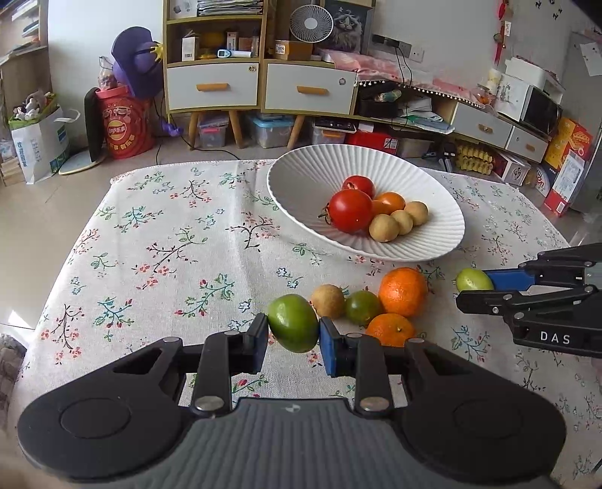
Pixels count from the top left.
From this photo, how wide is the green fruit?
0.9 inches.
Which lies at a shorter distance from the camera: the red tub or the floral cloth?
The floral cloth.
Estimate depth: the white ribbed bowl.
11.6 inches.
